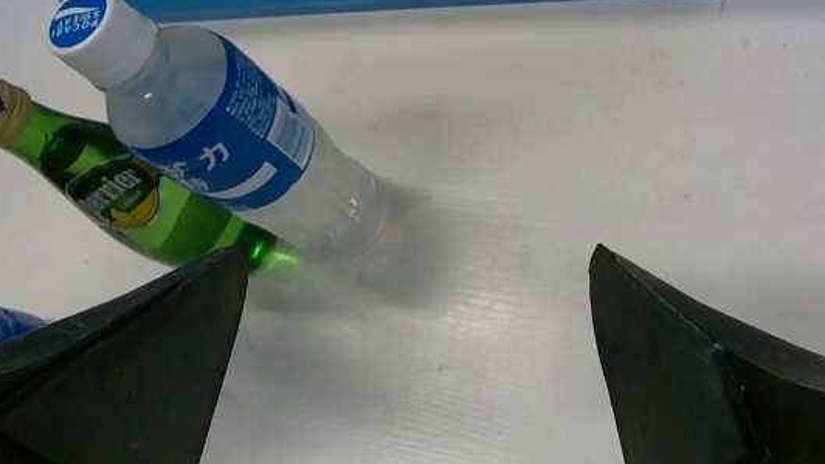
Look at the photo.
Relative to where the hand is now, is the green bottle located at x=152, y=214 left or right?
left

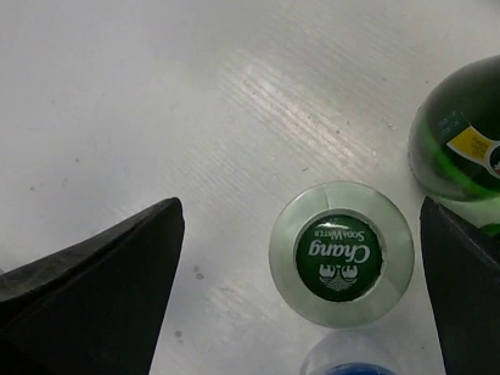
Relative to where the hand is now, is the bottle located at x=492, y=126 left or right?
right

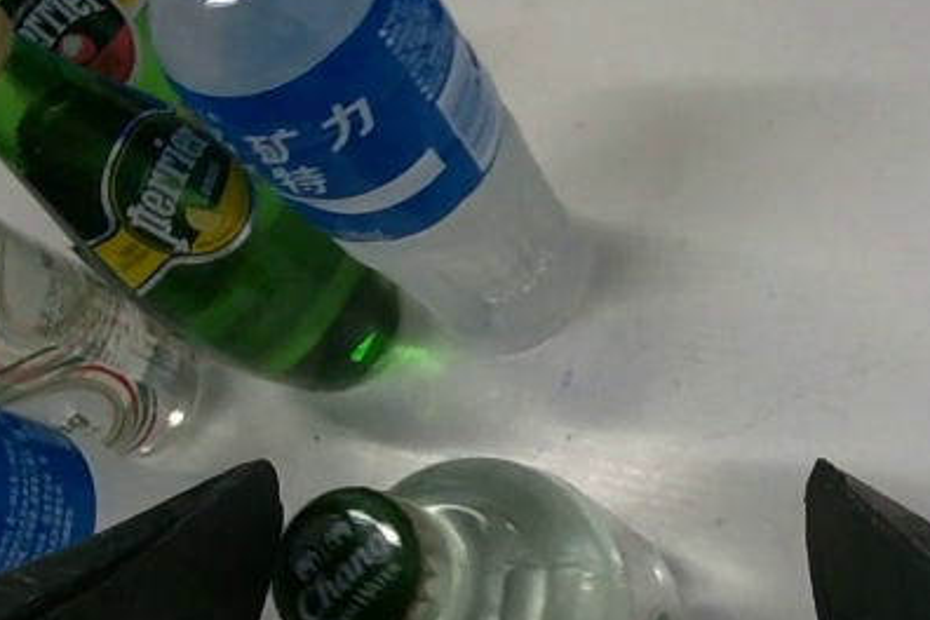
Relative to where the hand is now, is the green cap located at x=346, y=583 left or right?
left

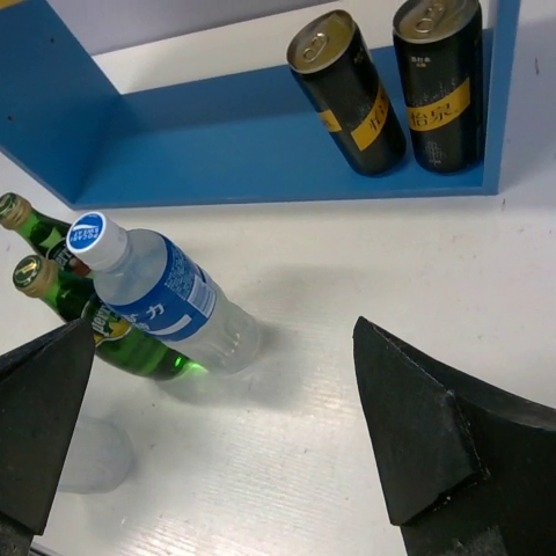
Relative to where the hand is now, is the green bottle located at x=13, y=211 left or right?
left

